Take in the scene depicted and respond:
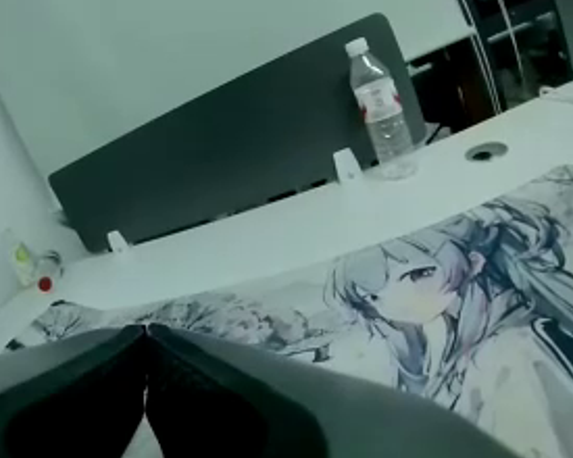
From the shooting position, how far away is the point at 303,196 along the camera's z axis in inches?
24.41

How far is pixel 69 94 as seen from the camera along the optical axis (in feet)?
2.162

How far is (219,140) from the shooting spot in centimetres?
56.9

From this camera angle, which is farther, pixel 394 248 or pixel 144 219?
pixel 144 219

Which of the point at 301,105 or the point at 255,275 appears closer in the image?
the point at 255,275

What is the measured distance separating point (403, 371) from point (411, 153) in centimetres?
36.6

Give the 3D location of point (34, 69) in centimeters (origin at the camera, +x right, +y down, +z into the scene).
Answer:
(-68.6, -44.7, 61.3)

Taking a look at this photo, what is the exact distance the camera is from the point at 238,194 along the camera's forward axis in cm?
62.4

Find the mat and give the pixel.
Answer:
(526, 296)

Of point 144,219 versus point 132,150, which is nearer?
point 132,150

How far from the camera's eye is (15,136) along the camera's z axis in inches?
28.26

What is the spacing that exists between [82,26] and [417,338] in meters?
0.913

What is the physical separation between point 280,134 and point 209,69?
0.272m

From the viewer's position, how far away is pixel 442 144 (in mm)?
582

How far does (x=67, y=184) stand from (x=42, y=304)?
0.287m

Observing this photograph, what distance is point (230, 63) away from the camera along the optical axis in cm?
66.5

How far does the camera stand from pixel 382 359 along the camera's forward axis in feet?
0.902

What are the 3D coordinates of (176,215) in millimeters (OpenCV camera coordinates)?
(-229, -24, 644)
